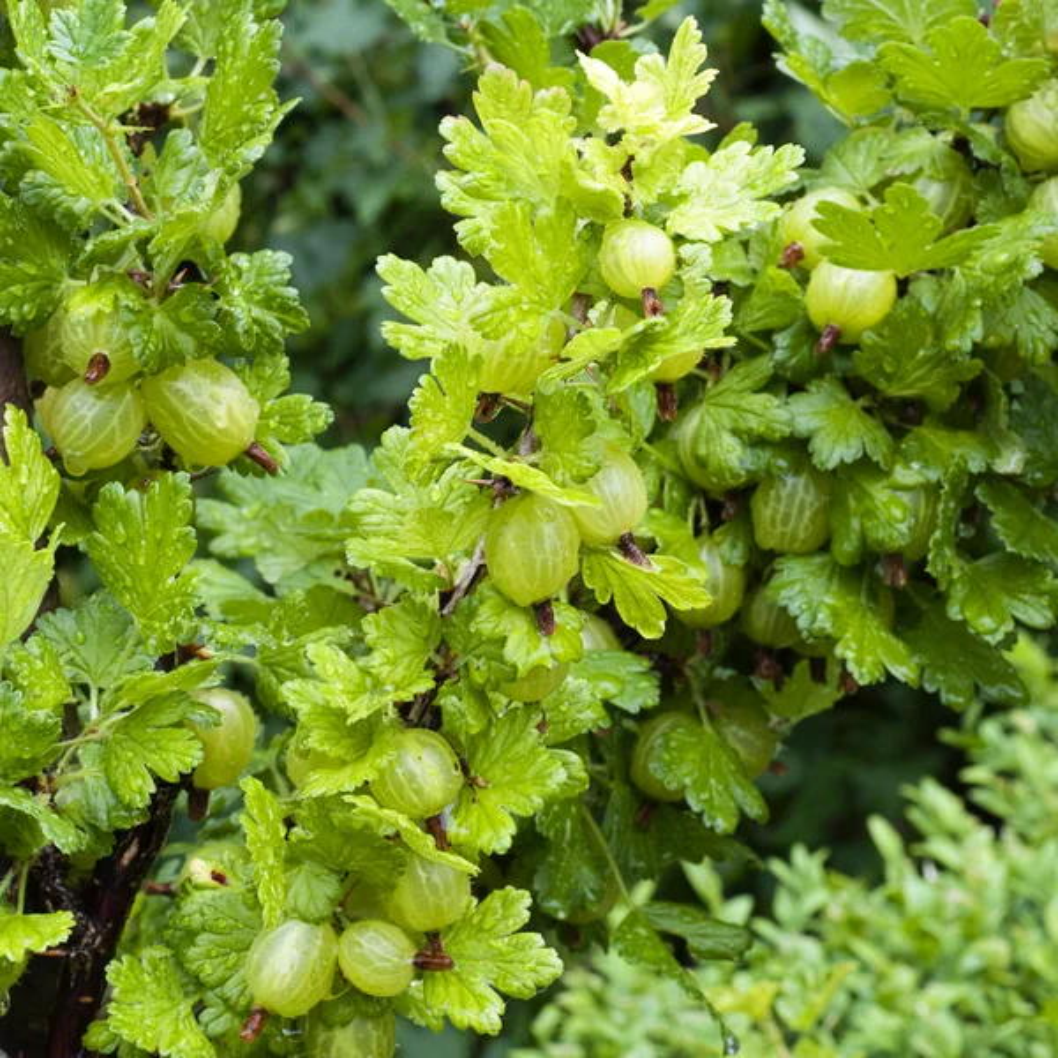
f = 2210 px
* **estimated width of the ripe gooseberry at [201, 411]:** 1.7 centimetres.
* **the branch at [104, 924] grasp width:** 0.8 centimetres.
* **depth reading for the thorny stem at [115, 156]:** 37.3 centimetres.
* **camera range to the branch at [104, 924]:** 39.4 centimetres.
